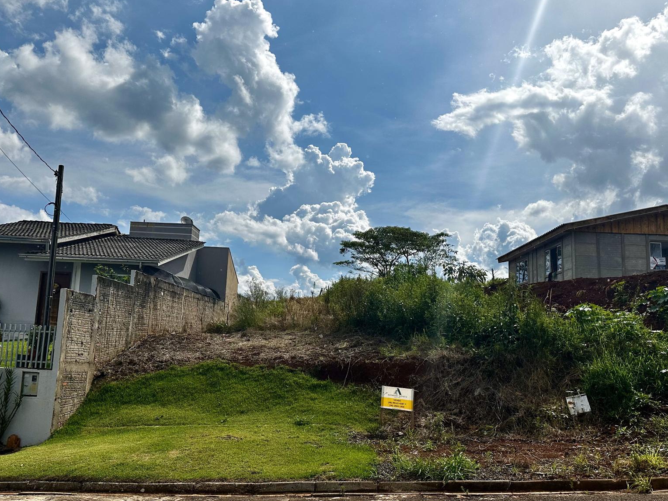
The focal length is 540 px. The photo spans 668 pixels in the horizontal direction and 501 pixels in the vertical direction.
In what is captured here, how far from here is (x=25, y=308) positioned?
2014cm

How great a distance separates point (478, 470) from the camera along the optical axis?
309 inches

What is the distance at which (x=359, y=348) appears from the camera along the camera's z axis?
13485 millimetres

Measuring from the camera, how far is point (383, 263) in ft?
118

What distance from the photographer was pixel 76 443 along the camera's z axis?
401 inches

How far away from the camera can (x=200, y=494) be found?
291 inches

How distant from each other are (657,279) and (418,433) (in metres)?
9.72

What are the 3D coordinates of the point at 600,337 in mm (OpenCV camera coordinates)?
(5863, 1925, 11949)

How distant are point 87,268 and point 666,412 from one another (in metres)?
18.2

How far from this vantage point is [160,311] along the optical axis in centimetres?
1669

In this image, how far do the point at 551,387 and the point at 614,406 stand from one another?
1.21 m

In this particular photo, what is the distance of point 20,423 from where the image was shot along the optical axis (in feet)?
35.7

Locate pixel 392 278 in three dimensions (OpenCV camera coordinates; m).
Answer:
(1.84, 0.90, 17.19)

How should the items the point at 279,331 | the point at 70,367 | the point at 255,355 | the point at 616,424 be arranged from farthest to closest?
1. the point at 279,331
2. the point at 255,355
3. the point at 70,367
4. the point at 616,424

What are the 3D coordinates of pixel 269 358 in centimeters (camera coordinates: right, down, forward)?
(-162, 270, 1349)

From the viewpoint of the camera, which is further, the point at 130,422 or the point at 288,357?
the point at 288,357

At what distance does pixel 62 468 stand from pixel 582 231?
18280 mm

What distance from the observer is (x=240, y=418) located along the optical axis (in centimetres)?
1116

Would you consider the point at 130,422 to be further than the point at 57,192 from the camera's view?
No

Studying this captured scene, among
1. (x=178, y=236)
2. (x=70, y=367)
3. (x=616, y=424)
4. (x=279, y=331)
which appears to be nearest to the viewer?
(x=616, y=424)

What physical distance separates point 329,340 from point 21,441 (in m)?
7.35

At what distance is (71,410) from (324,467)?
6551mm

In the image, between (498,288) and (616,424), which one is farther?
(498,288)
